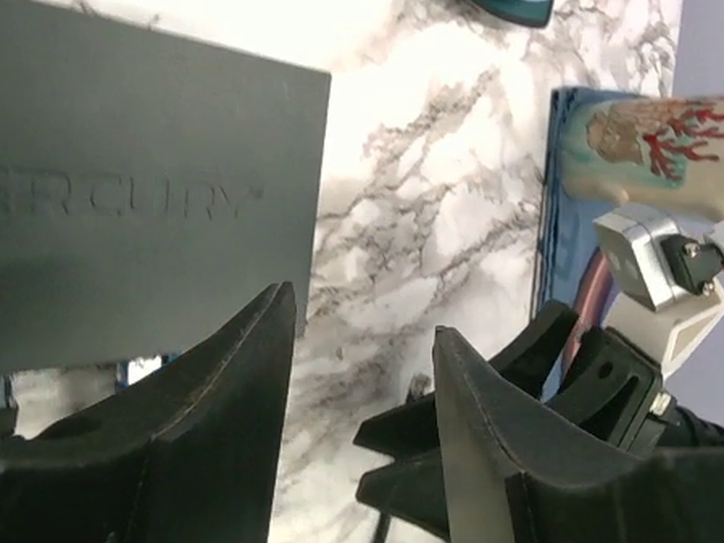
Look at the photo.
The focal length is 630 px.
The z-distance from the camera to the surface at (155, 203) is 193 millimeters.
Between the surface at (179, 192) and the surface at (129, 398), the distance is 114 millimeters.
The surface at (402, 315) and the surface at (673, 203) sit about 205 millimeters from each other.
